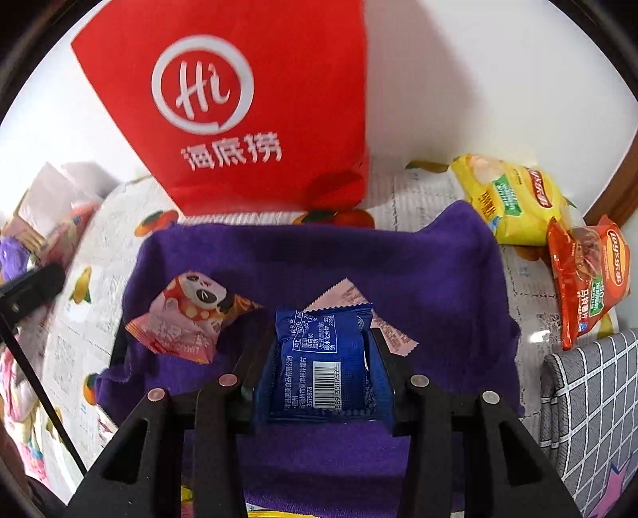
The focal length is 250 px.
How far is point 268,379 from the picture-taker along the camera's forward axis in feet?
0.289

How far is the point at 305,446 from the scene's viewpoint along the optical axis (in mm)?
143

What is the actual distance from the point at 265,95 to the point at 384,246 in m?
0.142

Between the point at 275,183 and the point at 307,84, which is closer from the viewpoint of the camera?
the point at 307,84

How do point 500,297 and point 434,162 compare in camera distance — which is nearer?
point 500,297

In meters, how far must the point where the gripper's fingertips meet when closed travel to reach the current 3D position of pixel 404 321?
0.081

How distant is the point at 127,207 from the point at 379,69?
16.53 inches

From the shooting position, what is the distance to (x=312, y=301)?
0.639 feet

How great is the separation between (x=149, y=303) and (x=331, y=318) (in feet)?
0.641

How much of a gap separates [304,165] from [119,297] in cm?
26.5

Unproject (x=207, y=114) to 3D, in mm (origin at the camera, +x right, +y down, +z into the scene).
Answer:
(-86, -116, 140)

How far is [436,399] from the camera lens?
65 mm

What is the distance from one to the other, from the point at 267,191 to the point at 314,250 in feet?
0.255

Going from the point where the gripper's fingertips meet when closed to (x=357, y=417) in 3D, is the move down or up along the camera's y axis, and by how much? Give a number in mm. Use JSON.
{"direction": "down", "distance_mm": 25}

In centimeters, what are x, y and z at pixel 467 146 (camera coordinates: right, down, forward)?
(19.0, -16.3, 25.0)

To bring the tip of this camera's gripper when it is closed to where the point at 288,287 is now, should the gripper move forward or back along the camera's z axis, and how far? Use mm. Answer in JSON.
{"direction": "forward", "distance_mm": 73}

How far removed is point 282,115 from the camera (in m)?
0.144

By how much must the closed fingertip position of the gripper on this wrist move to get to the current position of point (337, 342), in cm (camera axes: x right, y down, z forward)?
(0.5, -0.4, -2.2)

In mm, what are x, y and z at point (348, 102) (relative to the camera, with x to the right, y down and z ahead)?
(16, -111, 132)

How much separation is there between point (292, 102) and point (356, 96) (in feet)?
0.138

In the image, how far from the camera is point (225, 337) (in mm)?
186

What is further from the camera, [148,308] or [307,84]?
[148,308]

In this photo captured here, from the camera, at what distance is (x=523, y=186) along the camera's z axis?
0.183m

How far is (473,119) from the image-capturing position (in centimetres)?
21.3

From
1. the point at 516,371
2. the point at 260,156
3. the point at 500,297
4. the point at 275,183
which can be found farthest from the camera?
the point at 275,183

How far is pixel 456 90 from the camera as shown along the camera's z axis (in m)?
0.187

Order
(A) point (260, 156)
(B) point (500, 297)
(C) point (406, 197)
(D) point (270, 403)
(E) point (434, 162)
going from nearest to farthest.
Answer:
(D) point (270, 403) < (B) point (500, 297) < (A) point (260, 156) < (C) point (406, 197) < (E) point (434, 162)
